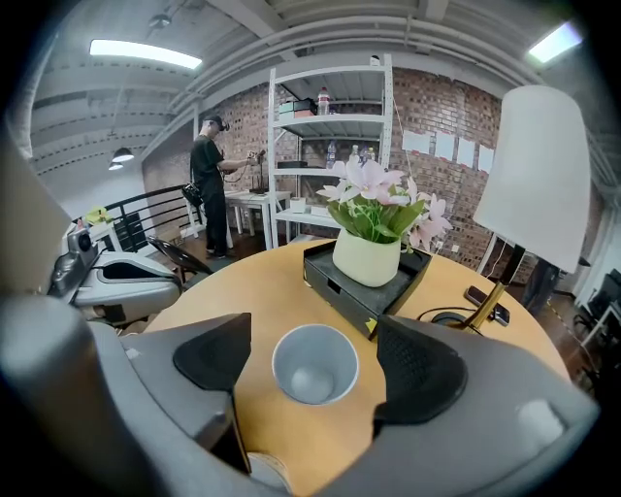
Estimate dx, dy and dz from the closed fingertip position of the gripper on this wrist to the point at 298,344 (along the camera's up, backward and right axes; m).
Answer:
(-0.053, -0.034, -0.009)

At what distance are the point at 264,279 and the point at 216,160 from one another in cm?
158.9

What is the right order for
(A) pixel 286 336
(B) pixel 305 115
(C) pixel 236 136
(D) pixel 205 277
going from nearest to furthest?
1. (A) pixel 286 336
2. (D) pixel 205 277
3. (B) pixel 305 115
4. (C) pixel 236 136

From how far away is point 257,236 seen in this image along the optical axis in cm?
238.6

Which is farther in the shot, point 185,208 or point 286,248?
point 185,208

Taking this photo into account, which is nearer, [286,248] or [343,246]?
[343,246]

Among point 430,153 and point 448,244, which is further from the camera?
point 448,244

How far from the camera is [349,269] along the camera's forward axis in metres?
0.253

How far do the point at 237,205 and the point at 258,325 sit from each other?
1.735 meters

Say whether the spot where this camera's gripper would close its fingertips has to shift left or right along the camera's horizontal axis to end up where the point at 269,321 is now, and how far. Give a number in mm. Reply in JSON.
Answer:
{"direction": "left", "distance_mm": 71}

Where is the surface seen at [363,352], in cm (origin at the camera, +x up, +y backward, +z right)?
(-16.5, -19.0, 7.8)

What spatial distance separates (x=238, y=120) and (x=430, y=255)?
277.6cm

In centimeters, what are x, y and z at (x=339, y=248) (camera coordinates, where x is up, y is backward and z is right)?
(-0.4, -27.4, 4.9)

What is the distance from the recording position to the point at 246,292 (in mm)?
300

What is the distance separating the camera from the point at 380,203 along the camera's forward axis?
0.200m

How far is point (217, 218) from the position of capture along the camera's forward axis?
58.51 inches

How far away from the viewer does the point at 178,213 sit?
7.443ft

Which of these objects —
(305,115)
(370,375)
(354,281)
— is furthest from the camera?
(305,115)

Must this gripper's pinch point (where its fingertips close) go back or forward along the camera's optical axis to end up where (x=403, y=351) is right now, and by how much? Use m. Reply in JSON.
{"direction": "back", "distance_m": 0.048}

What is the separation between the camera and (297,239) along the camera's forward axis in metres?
1.870

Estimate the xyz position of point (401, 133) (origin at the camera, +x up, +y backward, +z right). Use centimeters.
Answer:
(116.9, -116.0, 91.4)

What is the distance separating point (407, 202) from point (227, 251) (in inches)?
86.47

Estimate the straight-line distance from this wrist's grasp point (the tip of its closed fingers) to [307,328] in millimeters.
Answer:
46

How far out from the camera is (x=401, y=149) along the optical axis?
123.1cm

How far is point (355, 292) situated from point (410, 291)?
0.463ft

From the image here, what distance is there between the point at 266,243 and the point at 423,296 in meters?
1.599

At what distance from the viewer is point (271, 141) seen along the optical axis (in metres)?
1.077
